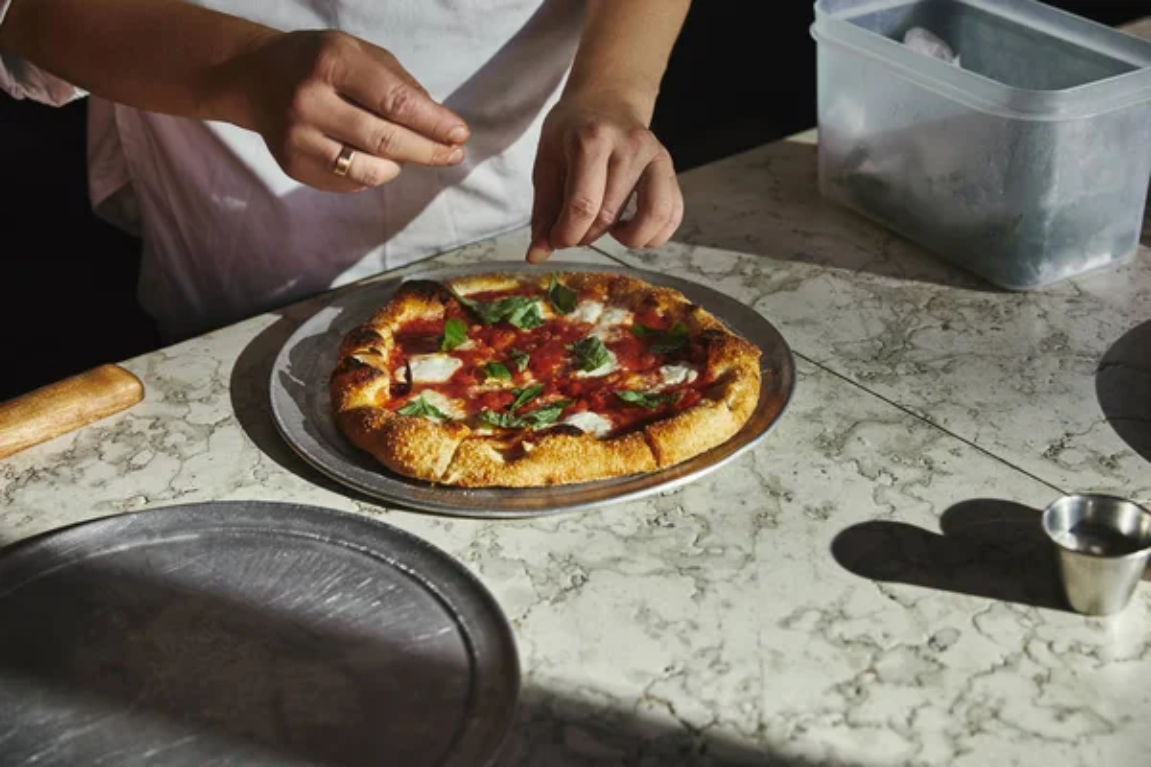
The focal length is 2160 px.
distance from camera to the pizza at (541, 380)?
(A) 2.63 meters (B) 1.40 meters (C) 0.40 meters (D) 0.74 meters
B
Find which of the point at (996, 300) and the point at (540, 631) lies farther from the camera.
(A) the point at (540, 631) (B) the point at (996, 300)
B
Now find how far the round metal pizza pan at (497, 503) is from the pizza at (541, 380).
(A) 0.23 meters (B) 0.39 meters (C) 0.14 meters (D) 0.65 meters
C
How far into the scene is the round metal pizza pan at (497, 503), counting from the camera?
(A) 1.28 meters (B) 2.72 meters
A
What is the distance between the camera and the point at (578, 652)?
(A) 1.18 meters (B) 0.76 meters (C) 1.82 meters
A
